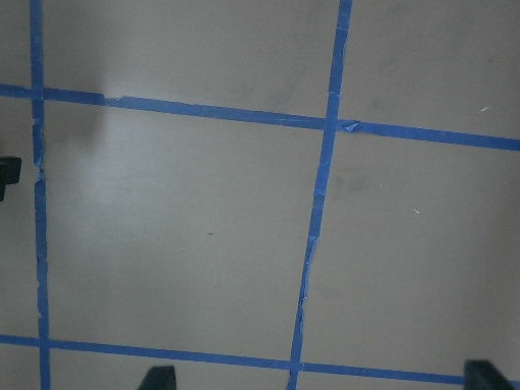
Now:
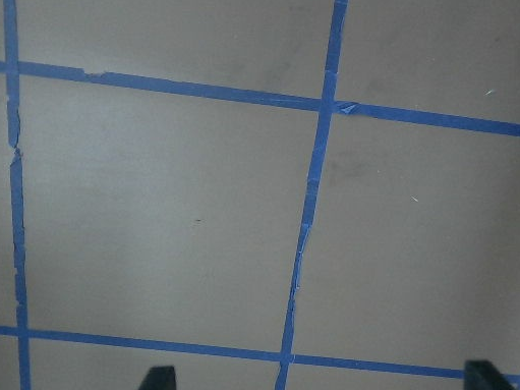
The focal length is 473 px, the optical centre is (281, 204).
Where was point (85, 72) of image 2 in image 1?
[106, 97]
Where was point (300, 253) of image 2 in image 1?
[308, 264]
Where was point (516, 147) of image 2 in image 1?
[511, 160]
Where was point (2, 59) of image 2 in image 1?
[28, 86]
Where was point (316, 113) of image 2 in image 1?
[321, 131]
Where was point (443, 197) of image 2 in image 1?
[443, 209]
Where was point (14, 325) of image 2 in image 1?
[36, 336]
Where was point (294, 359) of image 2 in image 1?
[303, 367]
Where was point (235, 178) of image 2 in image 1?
[245, 194]
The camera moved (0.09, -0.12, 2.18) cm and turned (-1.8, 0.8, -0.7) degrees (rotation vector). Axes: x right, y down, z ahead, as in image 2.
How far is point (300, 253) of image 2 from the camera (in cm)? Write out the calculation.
In image 1: (308, 264)
Lens distortion: small
Corrected for the turn = (308, 264) rotated by (1.8, -0.8, 0.7) degrees = (301, 249)
Parallax in y = 249 − 253 = -4 px, too small to triangulate
Depth by eye ≈ 41.2 cm
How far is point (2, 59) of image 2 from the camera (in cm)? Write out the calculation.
In image 1: (28, 86)
Lens distortion: small
Corrected for the turn = (28, 86) rotated by (1.8, -0.8, 0.7) degrees = (19, 66)
Parallax in x = 19 − 2 = 17 px
Pixels from centre = 19 − 281 = -262 px
Depth = (focal length × move right − pixels from centre × move ahead) ÷ parallax = (473 × 0.09 − (-262) × 2.18) ÷ 17 = (42.57 − (-571.16)) ÷ 17 = 613.73 ÷ 17 = 36.1 cm
